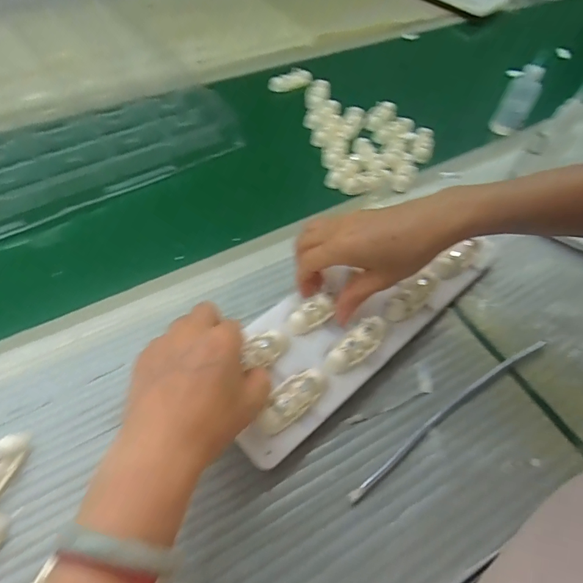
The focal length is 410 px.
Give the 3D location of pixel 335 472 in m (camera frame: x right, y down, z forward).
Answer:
(0.033, 0.134, 0.308)

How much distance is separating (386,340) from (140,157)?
34.2 centimetres

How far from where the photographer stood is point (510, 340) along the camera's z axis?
1.268ft

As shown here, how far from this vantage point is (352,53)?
0.742 metres

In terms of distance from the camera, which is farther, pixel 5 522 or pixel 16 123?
pixel 16 123

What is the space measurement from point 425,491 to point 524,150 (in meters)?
0.416

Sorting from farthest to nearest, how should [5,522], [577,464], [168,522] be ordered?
[577,464] → [5,522] → [168,522]

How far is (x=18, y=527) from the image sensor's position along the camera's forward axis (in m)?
0.277

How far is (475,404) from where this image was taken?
1.143ft

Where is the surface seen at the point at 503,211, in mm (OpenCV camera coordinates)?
(153, -58, 299)

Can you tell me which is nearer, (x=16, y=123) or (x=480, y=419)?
(x=480, y=419)

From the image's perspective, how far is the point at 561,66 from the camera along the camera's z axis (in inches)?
29.20

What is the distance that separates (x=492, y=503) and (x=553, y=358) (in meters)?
0.152

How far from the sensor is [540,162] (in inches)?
19.60

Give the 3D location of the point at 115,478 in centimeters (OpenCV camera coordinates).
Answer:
(-8.4, 8.9, 19.8)

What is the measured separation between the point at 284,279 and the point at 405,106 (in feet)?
2.698

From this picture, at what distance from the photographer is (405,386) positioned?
0.354 metres

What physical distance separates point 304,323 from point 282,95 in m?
0.416

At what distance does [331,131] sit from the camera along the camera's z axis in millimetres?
552

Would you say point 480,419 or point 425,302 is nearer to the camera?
point 480,419

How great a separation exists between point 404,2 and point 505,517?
104.2cm

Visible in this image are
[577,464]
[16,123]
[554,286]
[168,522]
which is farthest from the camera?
[16,123]

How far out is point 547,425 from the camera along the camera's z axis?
344mm
